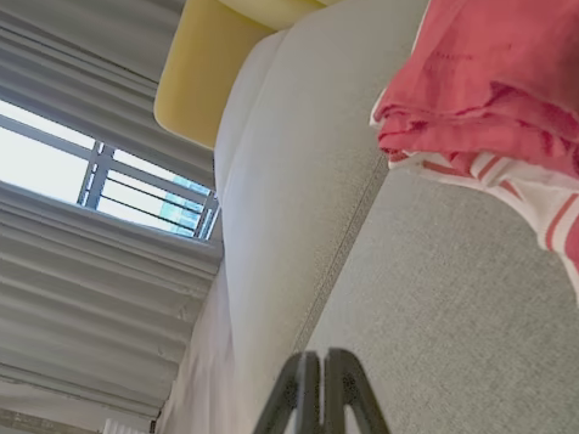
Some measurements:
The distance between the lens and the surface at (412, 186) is 0.349 meters.
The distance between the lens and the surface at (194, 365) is 3.364 meters.
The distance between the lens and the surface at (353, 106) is 0.647 meters.
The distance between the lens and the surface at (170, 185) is 3.903 meters.
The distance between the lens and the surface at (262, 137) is 1.187 meters.
